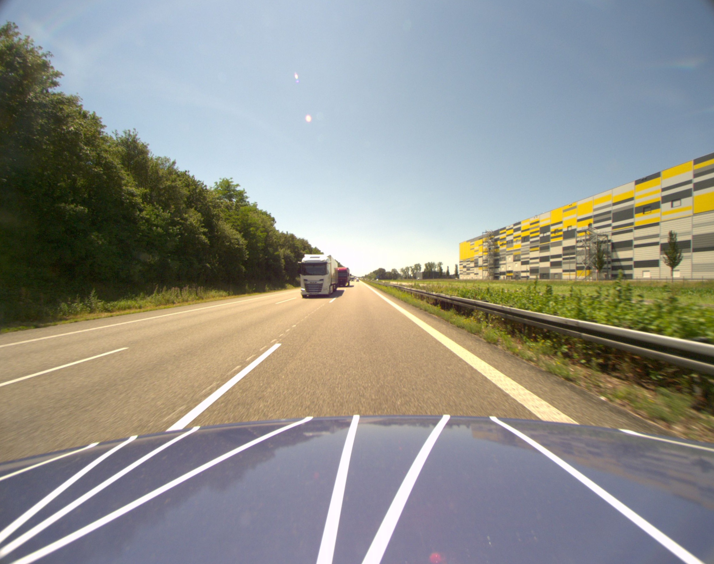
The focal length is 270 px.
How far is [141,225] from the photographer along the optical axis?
21871 mm

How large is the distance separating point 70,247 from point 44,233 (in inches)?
55.9

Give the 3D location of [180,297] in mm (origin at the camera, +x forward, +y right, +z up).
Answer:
(21933, -14529, -1305)

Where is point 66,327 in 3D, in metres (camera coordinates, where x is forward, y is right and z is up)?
(11.10, -12.13, -1.91)

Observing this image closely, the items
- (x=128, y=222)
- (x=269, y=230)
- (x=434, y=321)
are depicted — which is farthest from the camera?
(x=269, y=230)

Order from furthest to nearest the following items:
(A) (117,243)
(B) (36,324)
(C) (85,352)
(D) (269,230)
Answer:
(D) (269,230)
(A) (117,243)
(B) (36,324)
(C) (85,352)

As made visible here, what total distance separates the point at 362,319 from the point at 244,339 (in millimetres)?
4593

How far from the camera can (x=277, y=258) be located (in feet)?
177

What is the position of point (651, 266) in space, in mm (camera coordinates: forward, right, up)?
(70335, 77576, 4150)

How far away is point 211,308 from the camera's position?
17.0 m

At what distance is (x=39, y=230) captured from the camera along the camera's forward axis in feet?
47.4

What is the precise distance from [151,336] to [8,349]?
3278mm

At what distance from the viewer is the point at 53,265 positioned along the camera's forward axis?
15321 millimetres

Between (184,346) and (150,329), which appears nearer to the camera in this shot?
(184,346)

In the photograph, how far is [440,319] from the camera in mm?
10117

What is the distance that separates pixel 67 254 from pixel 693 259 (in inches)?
4144

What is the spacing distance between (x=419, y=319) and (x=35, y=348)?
11.7m

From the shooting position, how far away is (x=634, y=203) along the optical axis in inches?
2942

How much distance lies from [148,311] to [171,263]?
31.6ft

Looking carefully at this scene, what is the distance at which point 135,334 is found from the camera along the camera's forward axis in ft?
29.4

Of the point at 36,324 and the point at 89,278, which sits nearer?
the point at 36,324

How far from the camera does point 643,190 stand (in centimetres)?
7210

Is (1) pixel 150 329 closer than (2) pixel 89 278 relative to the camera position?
Yes
